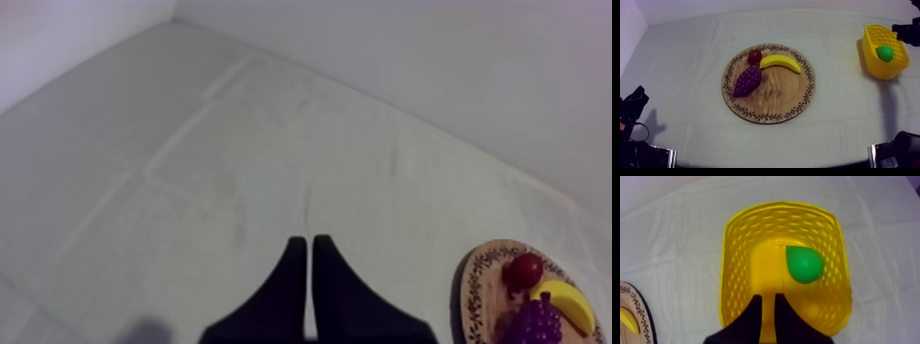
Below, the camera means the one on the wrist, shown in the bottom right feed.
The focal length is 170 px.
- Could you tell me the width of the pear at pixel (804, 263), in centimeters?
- Close to 6.4 cm.
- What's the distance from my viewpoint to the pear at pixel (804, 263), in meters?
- I'd estimate 0.288 m.
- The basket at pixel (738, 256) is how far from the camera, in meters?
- Looks like 0.283 m.
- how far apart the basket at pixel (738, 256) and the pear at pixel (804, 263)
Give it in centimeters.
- Around 11.1 cm.
